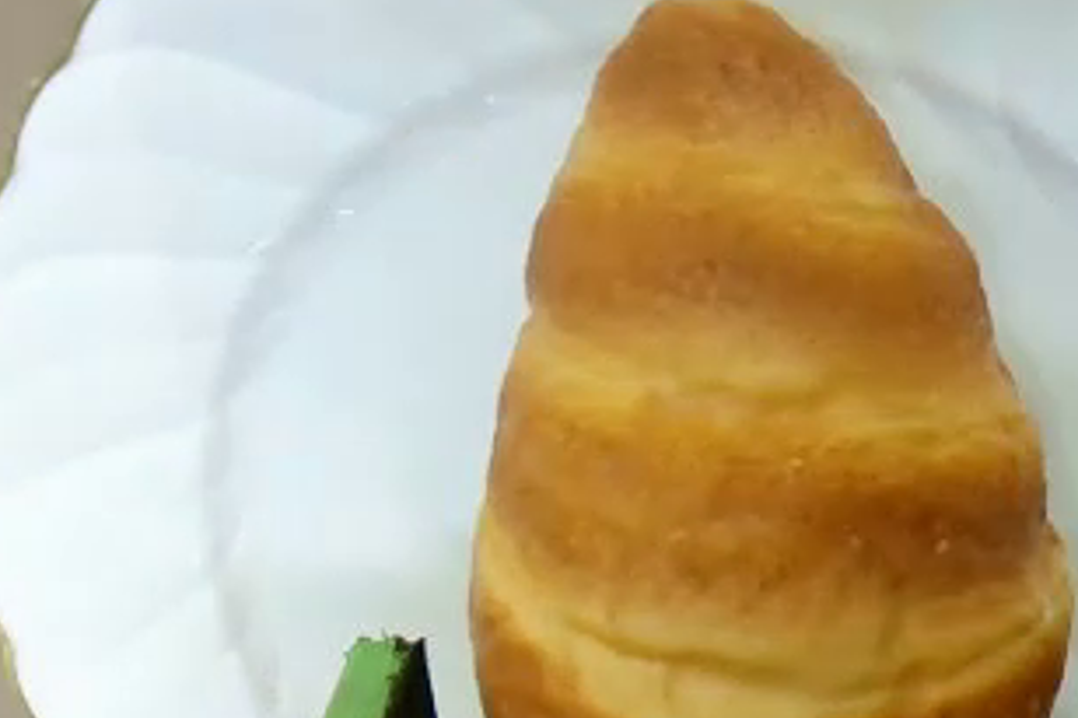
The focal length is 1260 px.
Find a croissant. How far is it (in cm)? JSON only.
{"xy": [775, 600], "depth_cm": 11.9}
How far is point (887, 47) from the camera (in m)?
0.140
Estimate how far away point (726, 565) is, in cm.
12.0
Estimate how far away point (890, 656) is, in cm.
12.2
